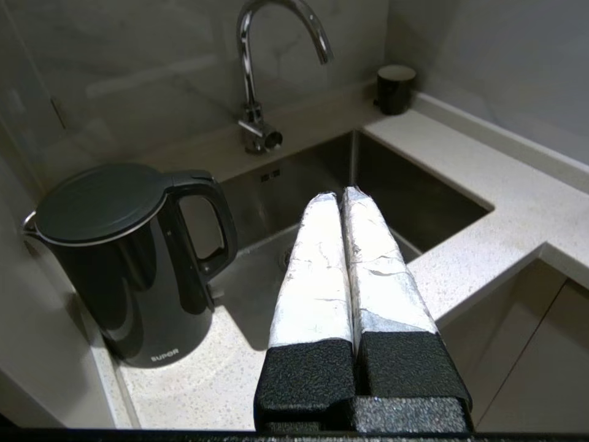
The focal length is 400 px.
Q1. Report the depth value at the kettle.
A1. 16.1 inches

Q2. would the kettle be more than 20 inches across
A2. no

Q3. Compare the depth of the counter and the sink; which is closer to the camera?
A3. the counter

